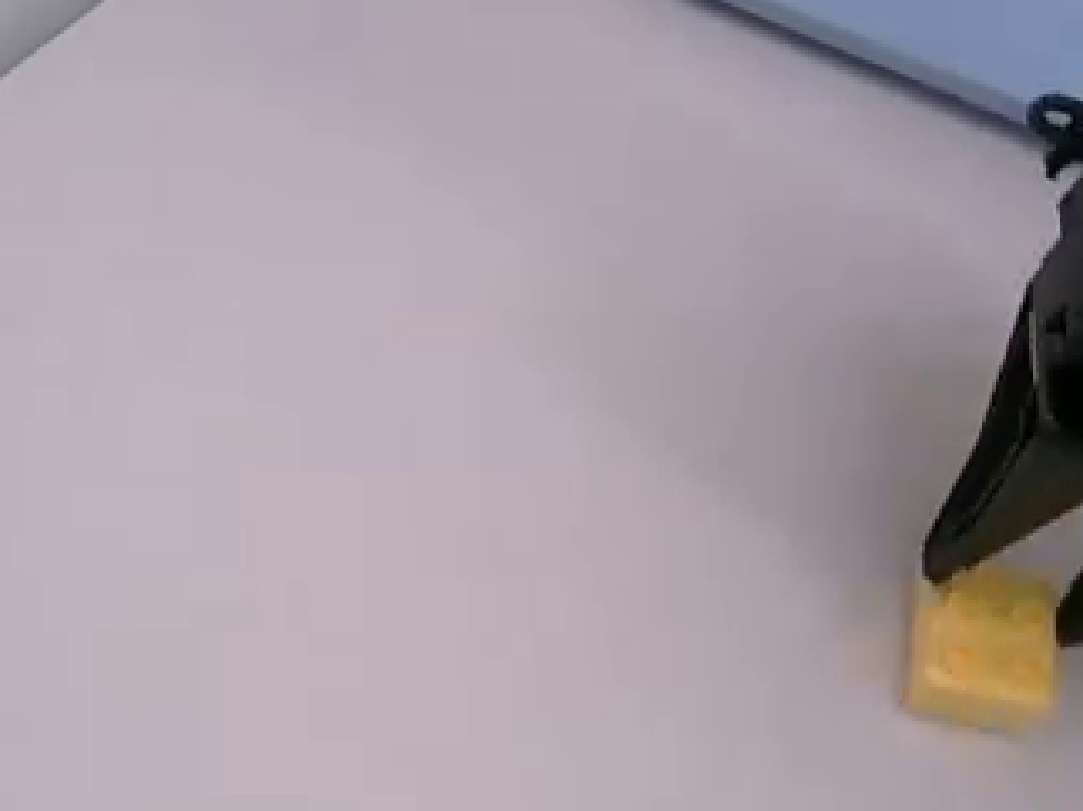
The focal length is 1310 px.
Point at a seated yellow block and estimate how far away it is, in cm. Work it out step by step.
Pixel: (984, 628)
Edge pixels: (913, 646), (1054, 646)
Apparent size = 1054 − 913 = 141 px
Physical size ≈ 3.7 cm
Depth = focal length × physical size ÷ apparent size = 1310 × 3.7 ÷ 141 = 34.4 cm
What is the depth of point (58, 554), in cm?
37.7
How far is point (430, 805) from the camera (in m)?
0.34
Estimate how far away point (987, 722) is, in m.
0.34
